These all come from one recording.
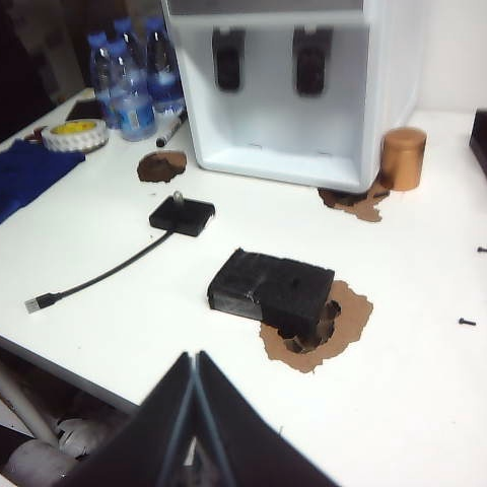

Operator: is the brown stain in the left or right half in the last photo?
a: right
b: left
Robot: a
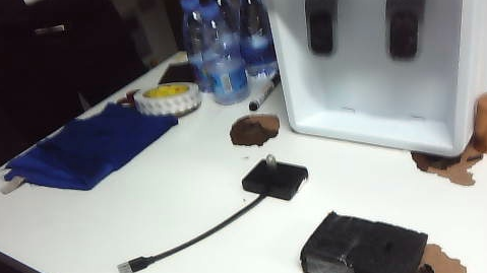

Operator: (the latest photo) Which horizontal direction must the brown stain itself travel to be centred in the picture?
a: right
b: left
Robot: b
